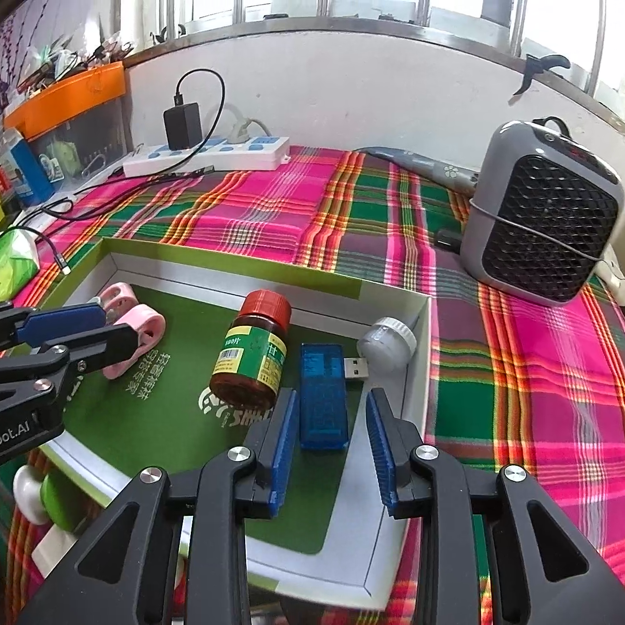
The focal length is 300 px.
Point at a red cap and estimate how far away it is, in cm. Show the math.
Position in the image: (265, 302)
Opposite edges: (244, 299), (290, 315)
Apparent span = √((290 - 244)² + (315 - 299)²) = 49 px
Actual span ≈ 2.5 cm
Distance from the camera = focal length × actual span / apparent span = 300 × 2.5 / 49 = 15.3 cm
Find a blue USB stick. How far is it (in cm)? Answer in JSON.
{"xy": [321, 393], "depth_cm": 13.2}
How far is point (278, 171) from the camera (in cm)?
32.5
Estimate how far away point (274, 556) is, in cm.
9.7
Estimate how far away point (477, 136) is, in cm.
32.9
